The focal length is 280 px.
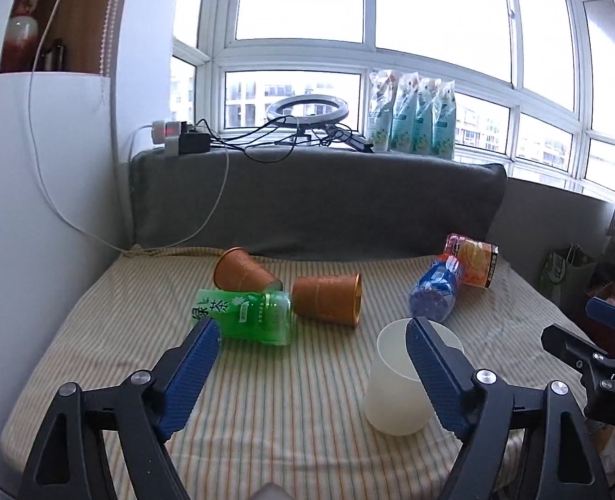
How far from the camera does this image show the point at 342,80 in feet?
3.79

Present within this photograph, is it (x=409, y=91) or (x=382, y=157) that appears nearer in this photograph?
(x=382, y=157)

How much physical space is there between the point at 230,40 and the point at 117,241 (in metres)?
1.05

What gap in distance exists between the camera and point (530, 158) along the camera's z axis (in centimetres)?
126.9

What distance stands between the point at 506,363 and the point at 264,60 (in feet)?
4.41

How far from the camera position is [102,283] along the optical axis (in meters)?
0.41

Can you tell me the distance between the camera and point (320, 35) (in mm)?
1032

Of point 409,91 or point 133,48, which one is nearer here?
point 133,48

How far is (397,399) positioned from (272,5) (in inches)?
58.59

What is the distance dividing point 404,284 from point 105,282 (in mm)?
541

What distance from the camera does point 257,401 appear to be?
25.7cm

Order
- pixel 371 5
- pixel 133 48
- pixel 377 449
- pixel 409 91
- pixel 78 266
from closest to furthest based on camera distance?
pixel 377 449 → pixel 78 266 → pixel 133 48 → pixel 409 91 → pixel 371 5

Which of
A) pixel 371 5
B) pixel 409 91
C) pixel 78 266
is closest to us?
pixel 78 266

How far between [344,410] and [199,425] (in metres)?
0.14

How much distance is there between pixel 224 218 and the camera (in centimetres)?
54.9

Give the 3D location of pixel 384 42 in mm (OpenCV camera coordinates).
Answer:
(368, -1002, 1060)

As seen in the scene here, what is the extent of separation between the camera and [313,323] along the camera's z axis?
37.8 cm

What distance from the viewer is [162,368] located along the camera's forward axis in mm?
78

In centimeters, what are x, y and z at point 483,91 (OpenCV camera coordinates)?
(93.4, -84.0, 110.9)

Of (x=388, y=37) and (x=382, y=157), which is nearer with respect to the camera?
(x=382, y=157)

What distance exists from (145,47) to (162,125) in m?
0.29

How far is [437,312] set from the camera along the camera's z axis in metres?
0.35

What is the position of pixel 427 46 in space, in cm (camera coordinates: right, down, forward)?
(60.2, -103.2, 105.8)
